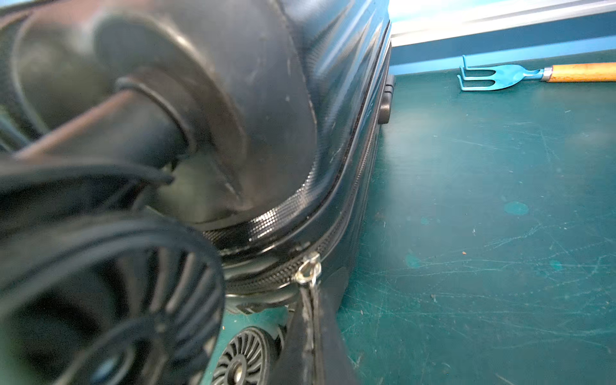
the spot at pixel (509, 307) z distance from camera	165 millimeters
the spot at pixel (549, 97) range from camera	302 millimeters
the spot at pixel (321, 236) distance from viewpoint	113 millimeters
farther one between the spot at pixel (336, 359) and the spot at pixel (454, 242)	the spot at pixel (454, 242)
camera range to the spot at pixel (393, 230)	229 millimeters
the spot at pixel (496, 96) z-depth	330 millimeters
